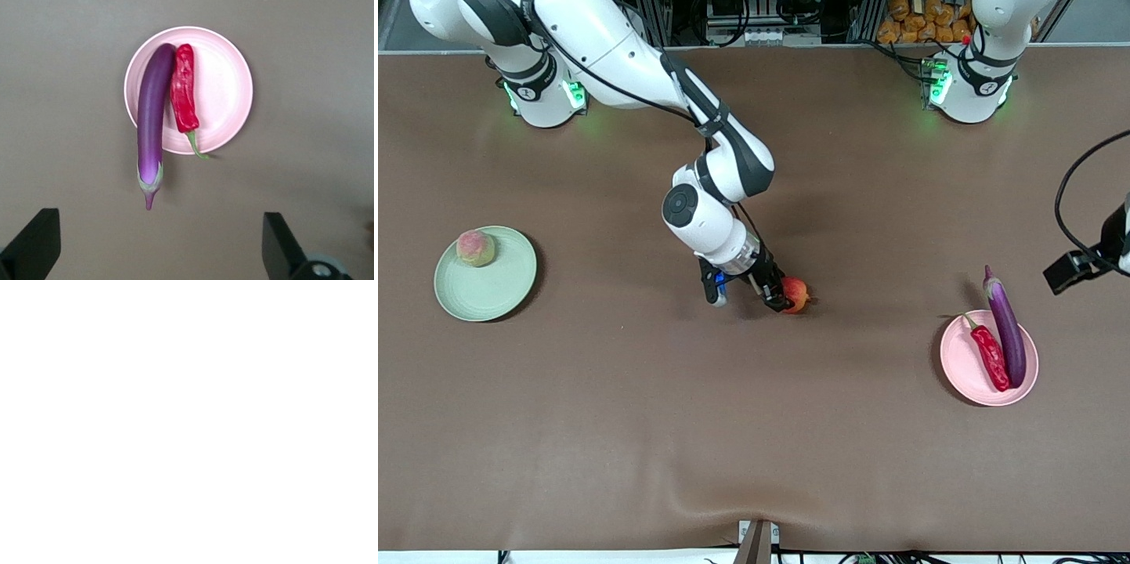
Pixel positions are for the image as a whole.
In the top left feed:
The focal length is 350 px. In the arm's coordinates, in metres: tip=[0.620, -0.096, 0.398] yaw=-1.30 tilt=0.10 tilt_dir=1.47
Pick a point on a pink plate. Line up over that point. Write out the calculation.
Pink plate: pixel (226, 89)
Going straight down, the gripper lands at: (200, 127)
Offset right in the image ~ 0.041 m
Offset up in the image ~ 0.060 m
Image right, in the arm's axes = (cos(yaw), sin(yaw)) = (cos(-1.30), sin(-1.30)) = (0.267, -0.964)
Image up, in the arm's axes = (-sin(yaw), cos(yaw)) = (0.964, 0.267)
Move = offset right * image right + offset up * image up = 0.041 * (0.267, -0.964) + 0.060 * (0.964, 0.267) = (0.069, -0.024) m
Goal = tip + move = (0.620, -0.096) + (0.069, -0.024) = (0.689, -0.120) m
Length of the move = sqrt(0.069**2 + (-0.024)**2) = 0.073 m
Already lined up (within 0.02 m)? 0.073 >= 0.02, so no
